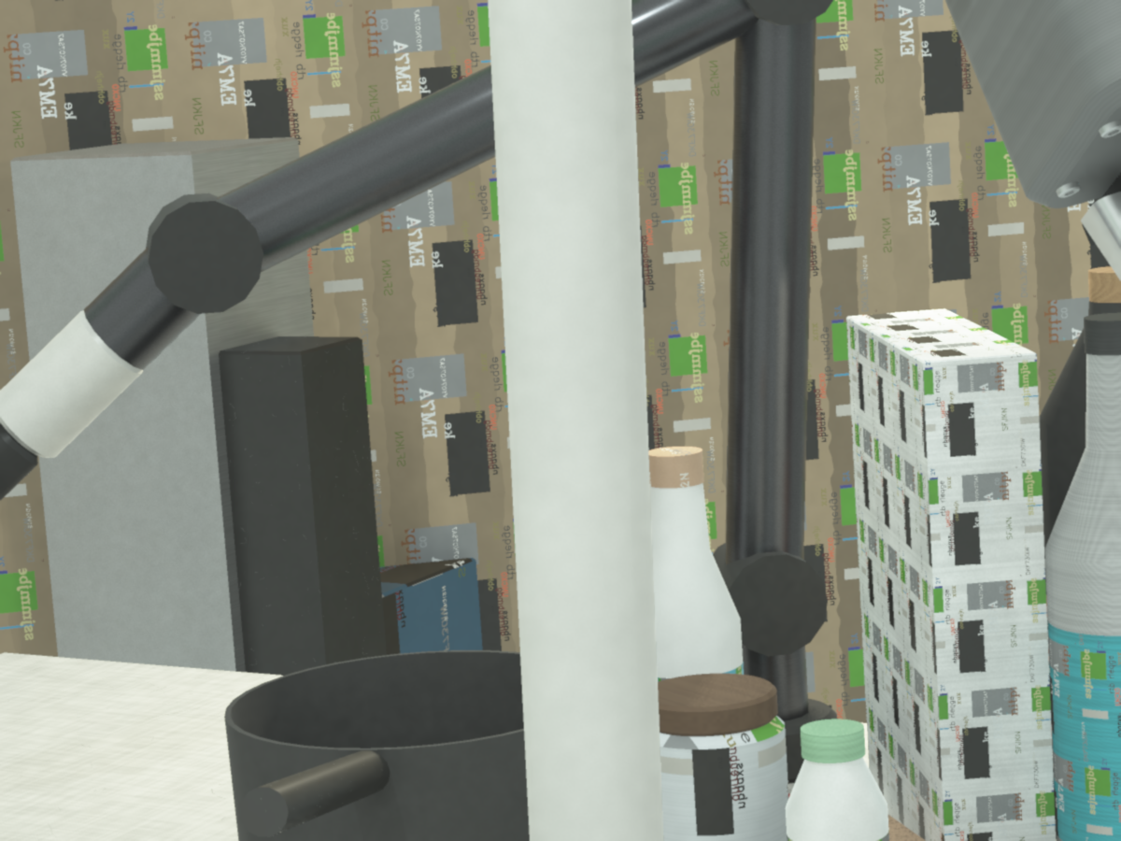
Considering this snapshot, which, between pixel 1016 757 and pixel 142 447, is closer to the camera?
pixel 1016 757

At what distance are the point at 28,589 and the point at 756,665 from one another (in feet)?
7.33

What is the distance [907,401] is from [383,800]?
0.33 metres

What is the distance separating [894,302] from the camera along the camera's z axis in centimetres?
390.6

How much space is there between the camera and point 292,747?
4.509ft

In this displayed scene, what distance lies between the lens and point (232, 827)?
163.9 cm

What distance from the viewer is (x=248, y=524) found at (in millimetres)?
3409

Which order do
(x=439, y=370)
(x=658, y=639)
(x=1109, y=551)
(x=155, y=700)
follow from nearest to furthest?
1. (x=1109, y=551)
2. (x=658, y=639)
3. (x=155, y=700)
4. (x=439, y=370)

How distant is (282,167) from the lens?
5.043 ft

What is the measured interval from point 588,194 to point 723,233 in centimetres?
288.9

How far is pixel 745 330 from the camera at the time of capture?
5.349 ft

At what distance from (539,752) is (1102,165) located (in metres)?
0.50

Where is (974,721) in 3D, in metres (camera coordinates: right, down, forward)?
(0.206, 0.150, 1.378)

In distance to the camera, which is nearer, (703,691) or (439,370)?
(703,691)

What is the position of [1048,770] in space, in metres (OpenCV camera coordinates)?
(0.244, 0.175, 1.385)

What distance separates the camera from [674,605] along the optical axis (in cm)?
145.6

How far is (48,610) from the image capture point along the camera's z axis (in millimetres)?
3736
